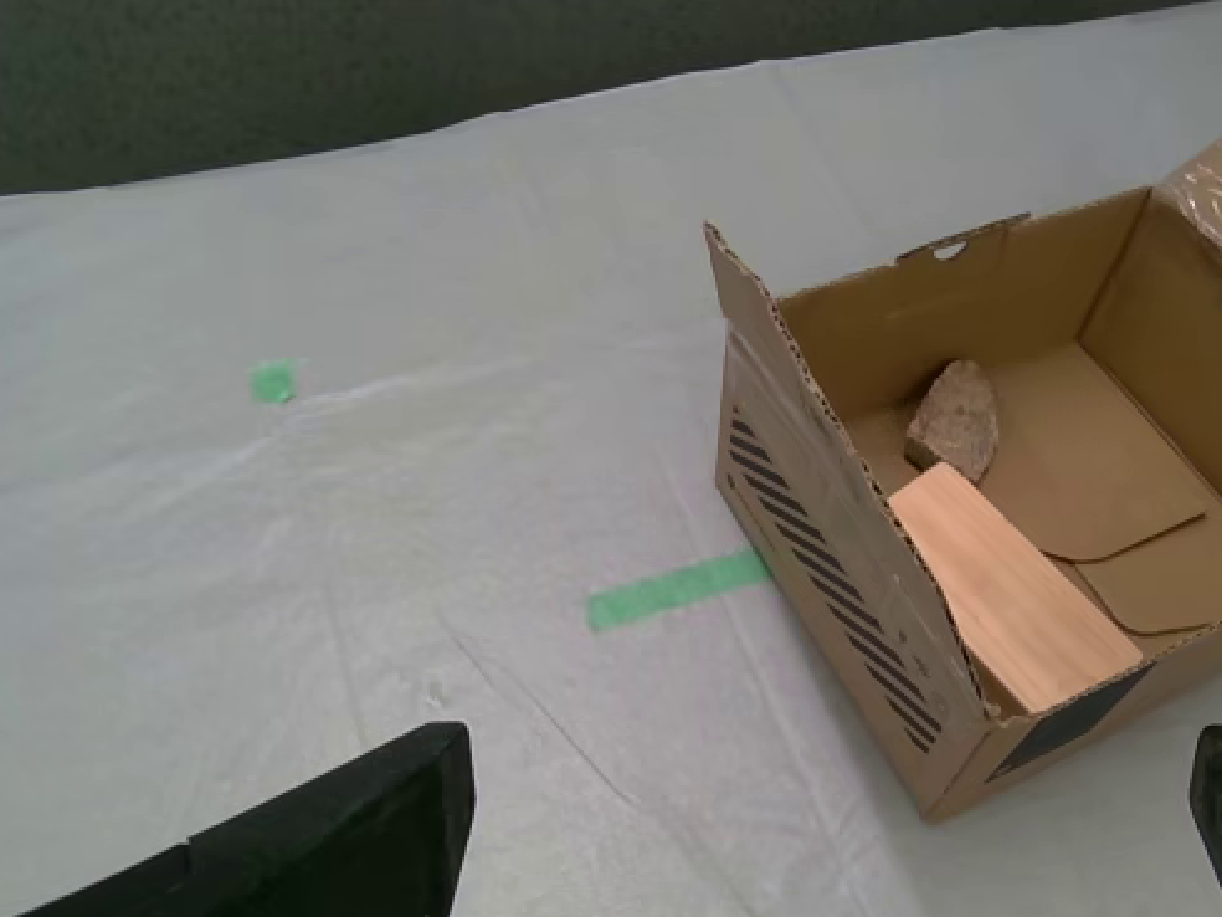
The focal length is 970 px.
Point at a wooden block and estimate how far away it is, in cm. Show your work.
Location: (954, 423)
Edges: (923, 403), (996, 440)
Apparent size = √((996 - 923)² + (440 - 403)²) = 82 px
Actual size ≈ 4.0 cm
Depth = focal length × actual size / apparent size = 970 × 4.0 / 82 = 47.3 cm
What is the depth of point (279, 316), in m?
0.507
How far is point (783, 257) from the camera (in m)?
0.560
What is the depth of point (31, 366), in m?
0.479
